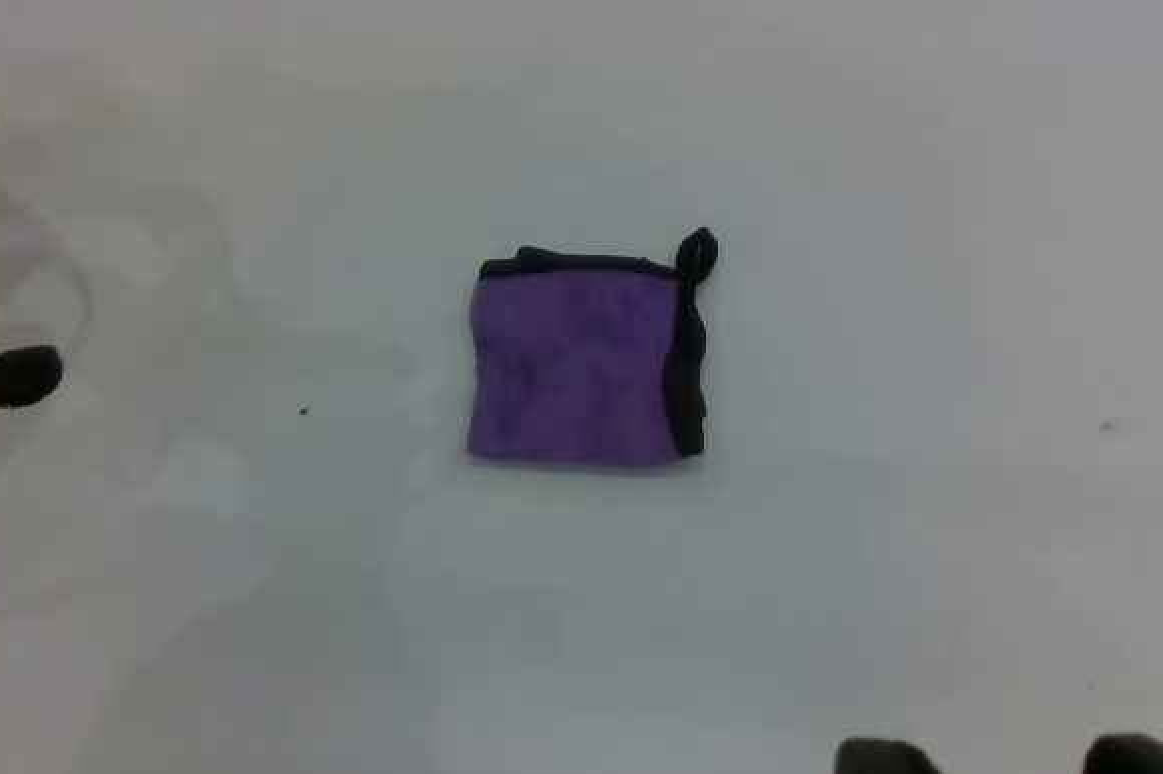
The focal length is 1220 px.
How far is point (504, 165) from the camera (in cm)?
67.1
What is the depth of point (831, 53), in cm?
69.4
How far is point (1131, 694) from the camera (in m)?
0.485
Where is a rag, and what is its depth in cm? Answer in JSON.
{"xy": [572, 385], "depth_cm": 57.8}
